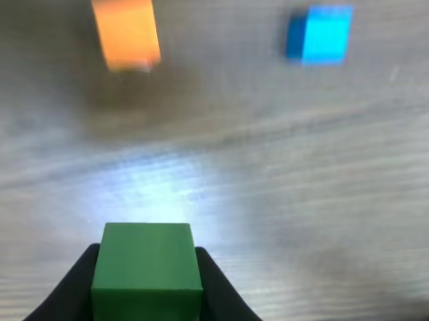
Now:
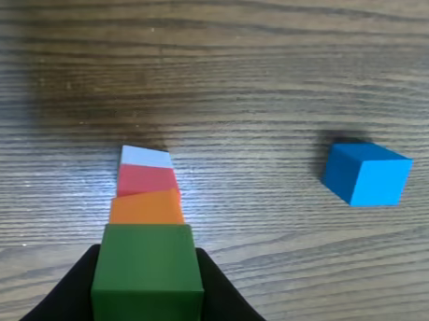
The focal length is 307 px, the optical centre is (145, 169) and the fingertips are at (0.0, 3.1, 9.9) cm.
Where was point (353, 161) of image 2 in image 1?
[301, 20]
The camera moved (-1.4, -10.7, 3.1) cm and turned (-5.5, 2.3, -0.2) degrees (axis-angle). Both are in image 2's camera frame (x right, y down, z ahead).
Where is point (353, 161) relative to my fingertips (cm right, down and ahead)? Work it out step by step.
Match in image 1: (301, 20)
Lens distortion: small
With the camera's turn undone = (301, 20) rotated by (5.5, -2.3, 0.2) degrees = (294, -14)
Parallax in y = -14 − 161 = -175 px
Pixels from centre = -14 − 169 = -183 px
Depth = (focal length × move down − pixels from centre × move ahead) / parallax = (307 × (-10.7) − (-183) × 3.1) / (-175) = (-3284.9 − (-567.3)) / (-175) = -2717.6 / (-175) = 15.5 cm
Right of the camera = (x − centre x) × depth / focal length = (353 − 145) × 15.5 / 307 = 10.5 cm
Down from the camera = (y − centre y) × depth / focal length = (161 − 169) × 15.5 / 307 = -0.4 cm
Offset = (right, down, depth) − fingertips = (10.5, -0.4, 15.5) − (0.0, 3.1, 9.9) = (10.5, -3.5, 5.6) cm
Between the fingers? no
